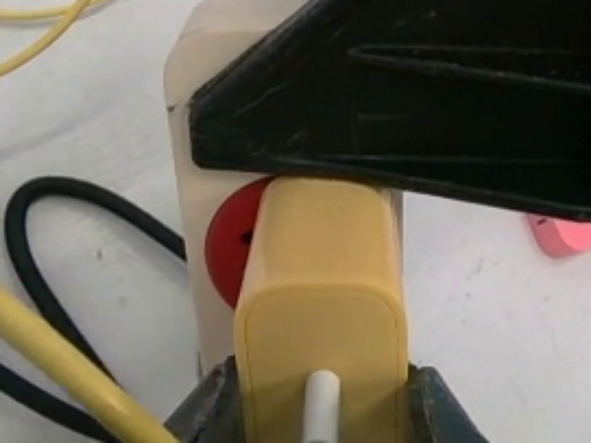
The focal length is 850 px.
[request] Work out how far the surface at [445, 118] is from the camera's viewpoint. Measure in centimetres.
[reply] 15.0 centimetres
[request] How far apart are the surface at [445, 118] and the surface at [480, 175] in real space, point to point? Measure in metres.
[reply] 0.012 metres
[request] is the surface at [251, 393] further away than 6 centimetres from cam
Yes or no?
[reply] Yes
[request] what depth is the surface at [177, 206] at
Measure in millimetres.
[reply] 330 millimetres
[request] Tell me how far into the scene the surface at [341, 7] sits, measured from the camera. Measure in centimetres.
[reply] 14.4 centimetres
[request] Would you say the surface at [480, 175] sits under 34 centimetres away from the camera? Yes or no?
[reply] Yes
